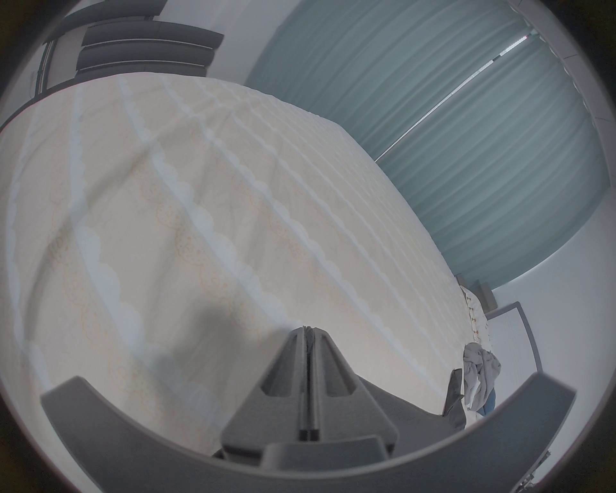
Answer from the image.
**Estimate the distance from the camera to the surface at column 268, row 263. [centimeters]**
~13.5 centimetres

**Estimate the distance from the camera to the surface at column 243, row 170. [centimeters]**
~16.7 centimetres

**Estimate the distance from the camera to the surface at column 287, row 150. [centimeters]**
~25.7 centimetres

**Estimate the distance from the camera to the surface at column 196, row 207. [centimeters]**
~11.5 centimetres

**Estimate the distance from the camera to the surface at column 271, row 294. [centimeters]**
~12.4 centimetres

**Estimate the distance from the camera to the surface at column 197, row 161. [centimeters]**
~13.4 centimetres

